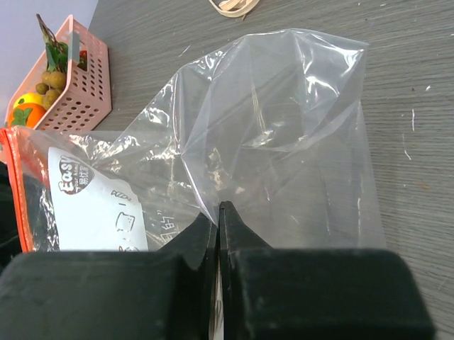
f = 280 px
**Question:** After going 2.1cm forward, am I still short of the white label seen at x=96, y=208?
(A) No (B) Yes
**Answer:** (A)

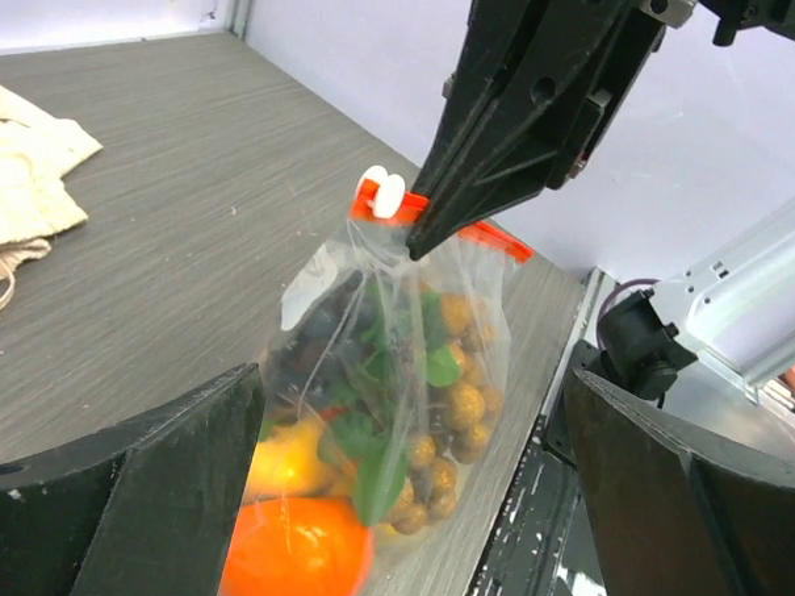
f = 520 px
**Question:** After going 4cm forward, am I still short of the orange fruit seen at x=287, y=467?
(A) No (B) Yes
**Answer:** (A)

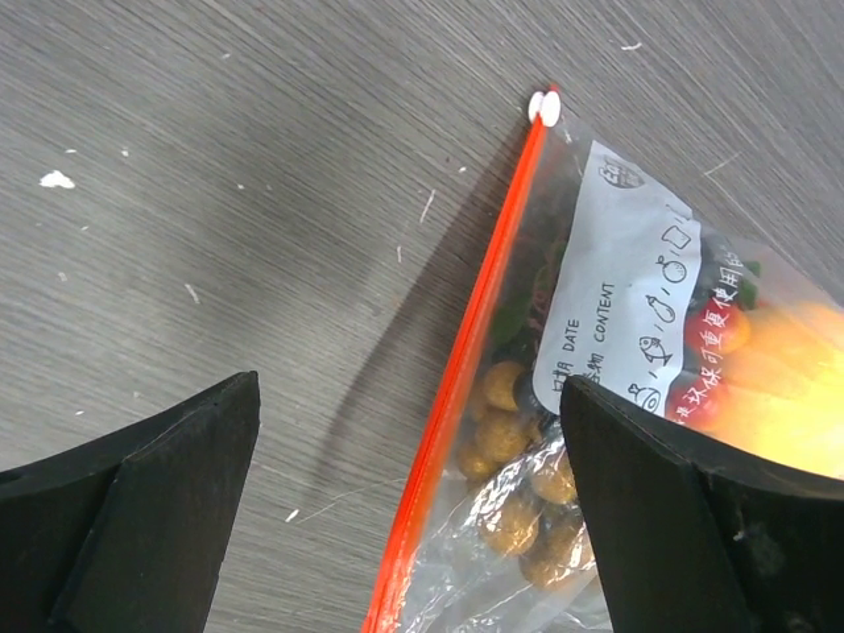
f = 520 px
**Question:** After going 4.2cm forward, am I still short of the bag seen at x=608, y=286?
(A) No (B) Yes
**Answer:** (B)

